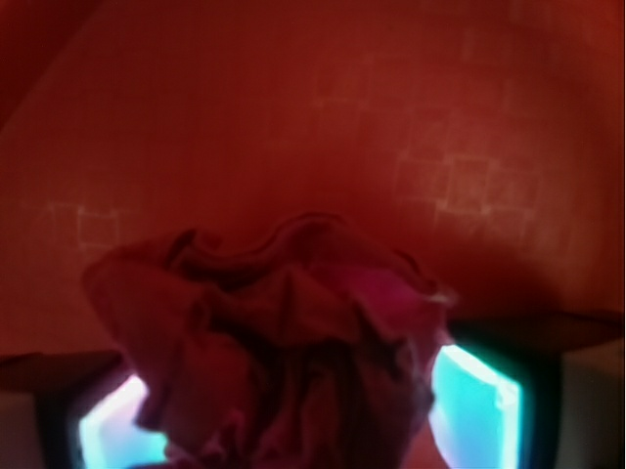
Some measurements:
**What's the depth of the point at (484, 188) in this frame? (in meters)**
Roughly 0.060 m.

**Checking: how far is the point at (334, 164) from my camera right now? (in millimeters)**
About 62 mm.

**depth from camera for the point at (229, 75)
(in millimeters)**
It's roughly 61 mm from the lens.

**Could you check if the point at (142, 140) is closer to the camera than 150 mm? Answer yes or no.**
yes

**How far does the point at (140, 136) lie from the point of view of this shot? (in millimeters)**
Approximately 63 mm.

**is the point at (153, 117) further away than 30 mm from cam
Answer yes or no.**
yes

